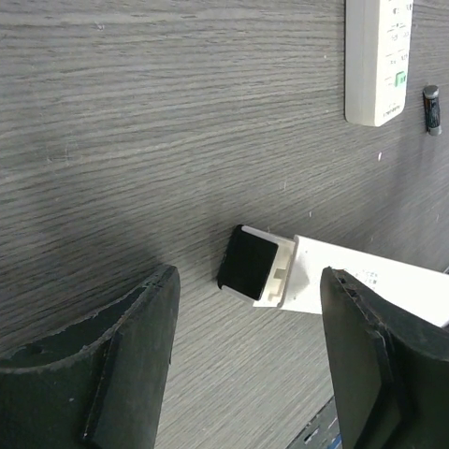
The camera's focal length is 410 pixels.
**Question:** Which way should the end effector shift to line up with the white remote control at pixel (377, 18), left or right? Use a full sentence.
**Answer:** In this image, the white remote control at pixel (377, 18) sits on the gripper's right.

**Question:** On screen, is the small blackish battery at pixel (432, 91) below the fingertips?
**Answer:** No.

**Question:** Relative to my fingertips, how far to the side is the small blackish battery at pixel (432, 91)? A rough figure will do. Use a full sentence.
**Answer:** Lining my fingers up with the small blackish battery at pixel (432, 91) takes a sideways move of 5 inches right.

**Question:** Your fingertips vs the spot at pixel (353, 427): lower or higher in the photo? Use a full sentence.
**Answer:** The fingertips are higher in the photo.

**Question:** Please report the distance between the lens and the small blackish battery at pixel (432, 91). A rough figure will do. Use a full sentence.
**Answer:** The small blackish battery at pixel (432, 91) sits 11 inches from the camera.

